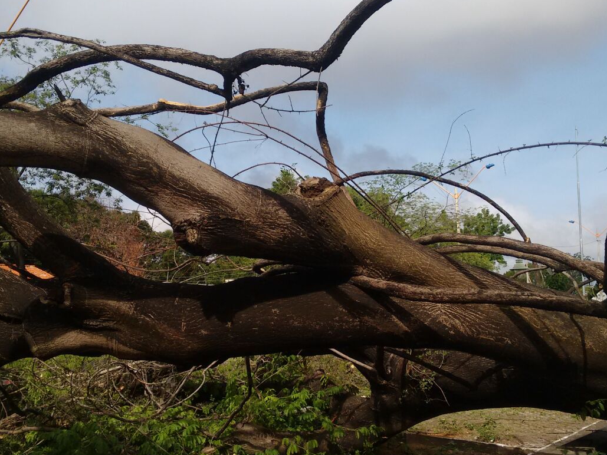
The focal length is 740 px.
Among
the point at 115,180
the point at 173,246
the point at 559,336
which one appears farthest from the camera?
the point at 173,246

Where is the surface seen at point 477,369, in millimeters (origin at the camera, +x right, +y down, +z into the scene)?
(1473, 1203, 6270)

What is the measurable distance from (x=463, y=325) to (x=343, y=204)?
1.12m

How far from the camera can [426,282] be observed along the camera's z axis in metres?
4.74

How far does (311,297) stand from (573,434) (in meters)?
5.95

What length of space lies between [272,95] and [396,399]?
154 inches

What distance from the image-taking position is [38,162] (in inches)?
155

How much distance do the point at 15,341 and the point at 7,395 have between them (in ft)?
4.41

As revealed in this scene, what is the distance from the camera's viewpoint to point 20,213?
4997 mm

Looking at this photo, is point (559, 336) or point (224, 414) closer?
point (559, 336)

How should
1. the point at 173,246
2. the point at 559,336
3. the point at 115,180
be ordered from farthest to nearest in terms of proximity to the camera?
the point at 173,246 → the point at 559,336 → the point at 115,180

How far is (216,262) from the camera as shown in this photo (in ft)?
23.2

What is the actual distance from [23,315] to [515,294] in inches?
122

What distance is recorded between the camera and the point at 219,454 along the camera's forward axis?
822 cm

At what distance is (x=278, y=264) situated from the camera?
614 centimetres

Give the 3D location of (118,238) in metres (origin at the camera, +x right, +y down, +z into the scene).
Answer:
(-2.56, 0.16, 10.23)

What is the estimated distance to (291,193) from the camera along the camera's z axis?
4.49 metres

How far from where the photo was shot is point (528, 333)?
194 inches

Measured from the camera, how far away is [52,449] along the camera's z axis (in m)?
7.34

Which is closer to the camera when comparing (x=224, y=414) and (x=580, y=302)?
(x=580, y=302)

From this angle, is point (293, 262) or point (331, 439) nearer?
point (293, 262)

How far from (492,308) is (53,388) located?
5220mm

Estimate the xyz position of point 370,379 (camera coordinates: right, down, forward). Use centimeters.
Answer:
(66, 151, 731)
